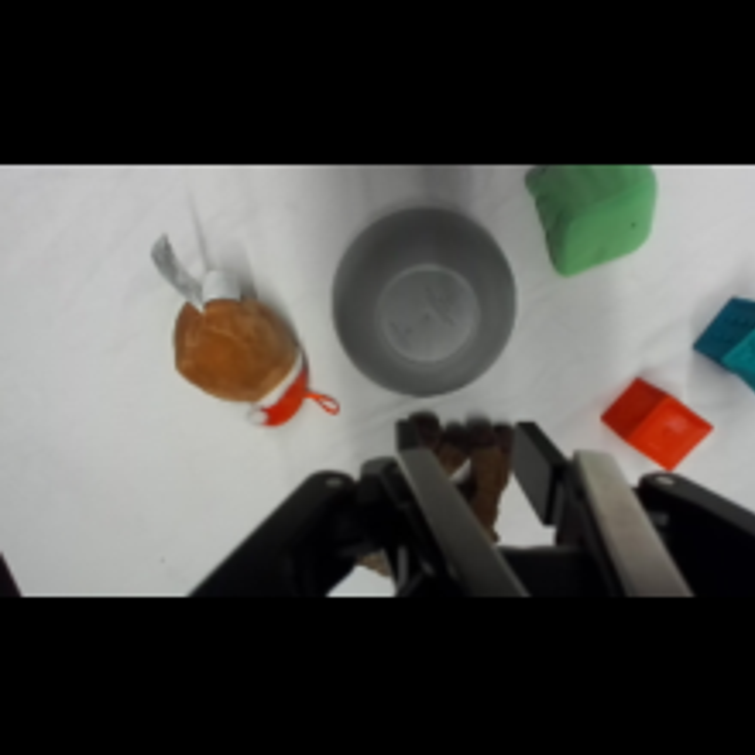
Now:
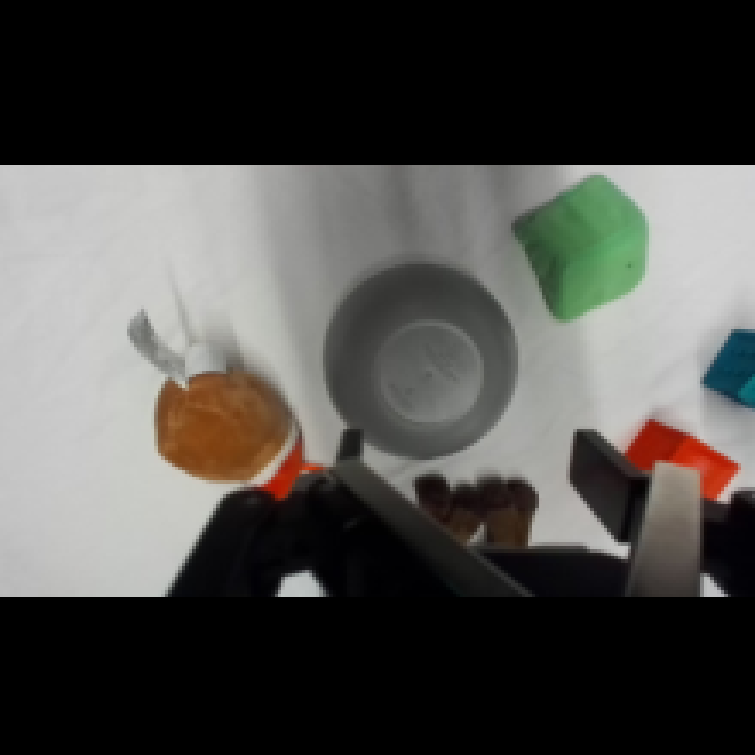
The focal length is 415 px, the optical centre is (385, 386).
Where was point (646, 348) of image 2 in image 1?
[644, 309]
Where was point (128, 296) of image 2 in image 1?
[150, 220]
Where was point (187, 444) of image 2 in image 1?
[201, 363]
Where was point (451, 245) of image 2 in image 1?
[463, 191]
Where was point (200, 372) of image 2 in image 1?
[216, 297]
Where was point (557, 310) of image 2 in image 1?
[560, 264]
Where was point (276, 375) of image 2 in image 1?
[286, 308]
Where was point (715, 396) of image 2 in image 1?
[704, 360]
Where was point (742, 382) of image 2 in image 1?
[728, 348]
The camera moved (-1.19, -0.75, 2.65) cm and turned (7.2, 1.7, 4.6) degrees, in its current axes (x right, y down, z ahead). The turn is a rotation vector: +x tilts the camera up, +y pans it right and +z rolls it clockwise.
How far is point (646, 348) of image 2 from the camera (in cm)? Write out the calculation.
Match in image 1: (644, 309)
Lens distortion: small
Corrected for the turn = (644, 309) rotated by (-7.2, -1.7, -4.6) degrees = (618, 344)
Disparity in x = 618 - 646 = -28 px
Pixels from centre = 618 - 385 = 233 px
Depth = (focal length * move right - pixels from centre * move ahead) / disparity = (415 * (-1.19) - 233 * 2.65) / (-28) = (-493.85 - 617.45) / (-28) = -1111.3 / (-28) = 39.7 cm
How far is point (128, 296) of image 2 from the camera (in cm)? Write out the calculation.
Match in image 1: (150, 220)
Lens distortion: small
Corrected for the turn = (150, 220) rotated by (-7.2, -1.7, -4.6) degrees = (133, 295)
Disparity in x = 133 - 128 = 5 px, too small to triangulate
Estimated depth: about 36.5 cm
